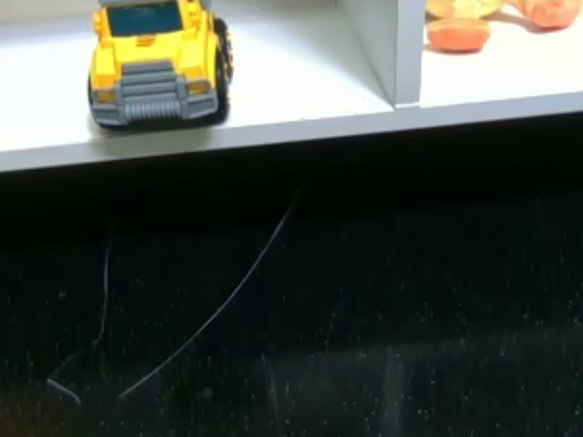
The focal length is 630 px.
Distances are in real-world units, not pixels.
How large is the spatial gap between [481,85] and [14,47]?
0.964 ft

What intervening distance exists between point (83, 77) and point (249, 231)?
0.438ft

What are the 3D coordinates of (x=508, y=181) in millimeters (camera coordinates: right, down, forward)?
(140, -24, 412)

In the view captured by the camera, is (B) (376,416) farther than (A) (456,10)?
No

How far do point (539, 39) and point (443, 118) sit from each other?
8.5 centimetres

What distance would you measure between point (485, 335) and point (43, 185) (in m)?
0.309

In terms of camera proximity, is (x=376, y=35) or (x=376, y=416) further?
(x=376, y=35)

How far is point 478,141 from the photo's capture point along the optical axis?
0.450 metres

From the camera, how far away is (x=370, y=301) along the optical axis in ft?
1.090

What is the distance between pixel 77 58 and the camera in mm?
371

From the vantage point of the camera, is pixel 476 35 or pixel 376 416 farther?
pixel 476 35

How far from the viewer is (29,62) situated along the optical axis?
1.224ft

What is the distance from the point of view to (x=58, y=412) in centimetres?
28.0

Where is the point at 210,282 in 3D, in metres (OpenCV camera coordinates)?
(-0.046, 0.035, 0.350)

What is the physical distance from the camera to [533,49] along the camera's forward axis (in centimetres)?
33.2

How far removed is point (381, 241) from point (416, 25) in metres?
0.134

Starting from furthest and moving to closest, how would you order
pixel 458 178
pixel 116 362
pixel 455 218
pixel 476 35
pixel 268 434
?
pixel 458 178 → pixel 455 218 → pixel 476 35 → pixel 116 362 → pixel 268 434

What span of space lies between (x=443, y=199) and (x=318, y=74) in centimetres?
12.5

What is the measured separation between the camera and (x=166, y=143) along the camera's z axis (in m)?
0.293

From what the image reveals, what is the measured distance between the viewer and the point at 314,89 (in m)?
0.320

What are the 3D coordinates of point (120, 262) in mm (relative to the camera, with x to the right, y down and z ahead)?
(-102, 26, 366)

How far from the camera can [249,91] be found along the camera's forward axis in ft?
1.053

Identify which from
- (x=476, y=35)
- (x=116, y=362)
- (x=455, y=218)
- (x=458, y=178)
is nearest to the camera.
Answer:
(x=116, y=362)
